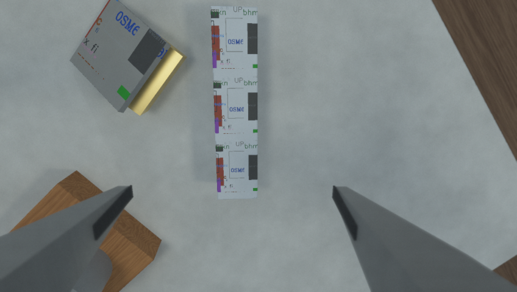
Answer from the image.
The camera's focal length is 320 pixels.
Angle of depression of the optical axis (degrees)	74 degrees
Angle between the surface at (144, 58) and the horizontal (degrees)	31 degrees
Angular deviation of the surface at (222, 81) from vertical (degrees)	90 degrees
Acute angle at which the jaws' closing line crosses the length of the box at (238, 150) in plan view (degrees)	90 degrees
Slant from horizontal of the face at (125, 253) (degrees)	0 degrees
